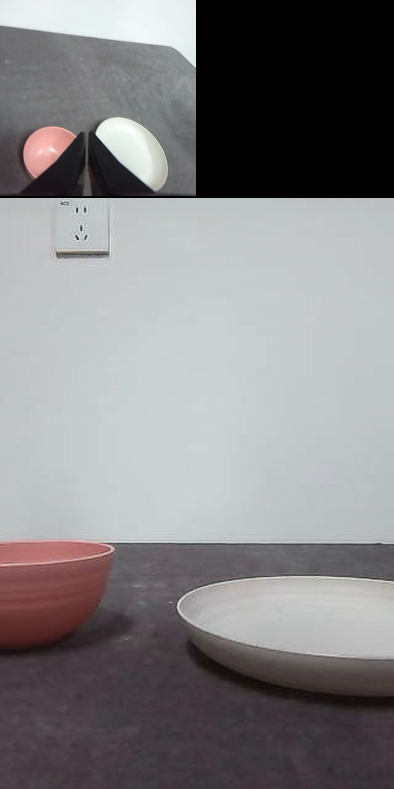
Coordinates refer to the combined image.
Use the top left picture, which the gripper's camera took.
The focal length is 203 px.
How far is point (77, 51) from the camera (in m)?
0.789
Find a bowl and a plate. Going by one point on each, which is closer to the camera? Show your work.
Bowl: pixel (48, 150), depth ≈ 44.2 cm
Plate: pixel (133, 149), depth ≈ 53.9 cm
Depths: 44.2 < 53.9
Answer: bowl
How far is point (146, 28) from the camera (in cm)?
99.8
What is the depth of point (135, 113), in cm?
65.3
